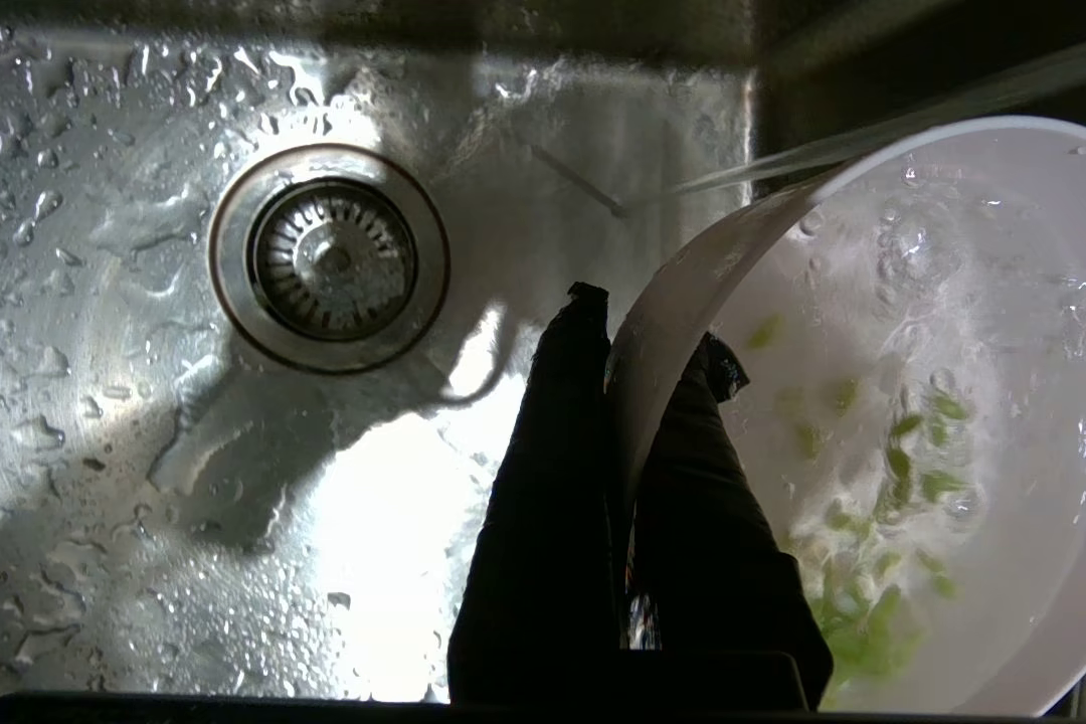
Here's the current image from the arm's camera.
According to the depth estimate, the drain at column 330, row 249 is 33.1 centimetres from the camera.
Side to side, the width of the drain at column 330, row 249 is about 11.2 centimetres.
